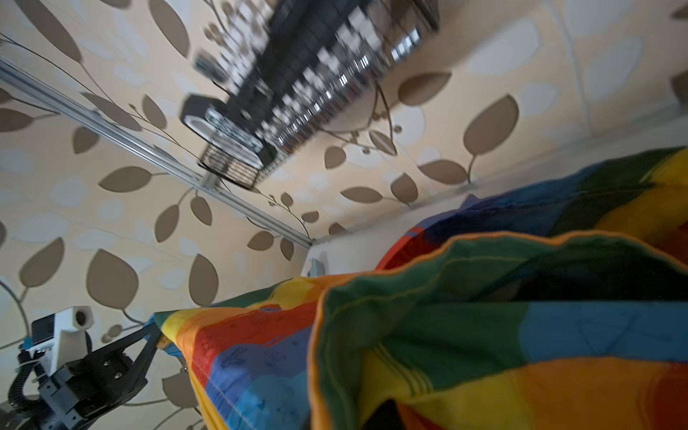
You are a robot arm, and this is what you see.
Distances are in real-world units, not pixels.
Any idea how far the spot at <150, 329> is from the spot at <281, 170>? approx 410 millimeters
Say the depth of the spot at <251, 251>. 868 millimeters, roughly.
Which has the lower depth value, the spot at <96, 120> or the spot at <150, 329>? The spot at <150, 329>, by the look of it.
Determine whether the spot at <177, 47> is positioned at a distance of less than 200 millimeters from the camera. no
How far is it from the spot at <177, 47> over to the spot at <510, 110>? 582 millimeters
